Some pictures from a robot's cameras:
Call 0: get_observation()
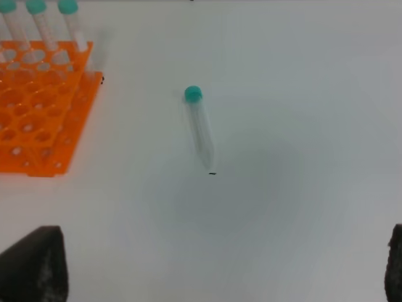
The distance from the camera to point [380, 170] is 0.459 meters.
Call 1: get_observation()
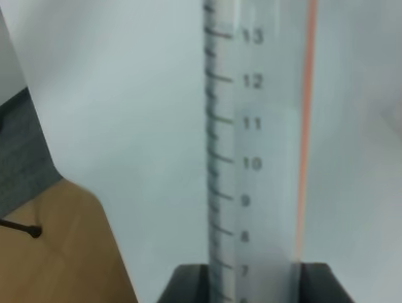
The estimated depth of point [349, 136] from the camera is 0.377 meters.
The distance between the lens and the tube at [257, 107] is 0.089 meters.
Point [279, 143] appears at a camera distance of 0.091 meters.
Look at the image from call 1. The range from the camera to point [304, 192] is 0.373 meters.
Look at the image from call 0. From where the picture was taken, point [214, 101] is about 0.550 meters away.
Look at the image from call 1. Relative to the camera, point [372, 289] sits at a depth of 0.331 meters.
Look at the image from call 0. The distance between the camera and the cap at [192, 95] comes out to 0.554 meters.
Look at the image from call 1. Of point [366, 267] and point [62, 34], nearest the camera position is point [366, 267].
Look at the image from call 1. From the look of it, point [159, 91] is 0.460 meters from the camera.
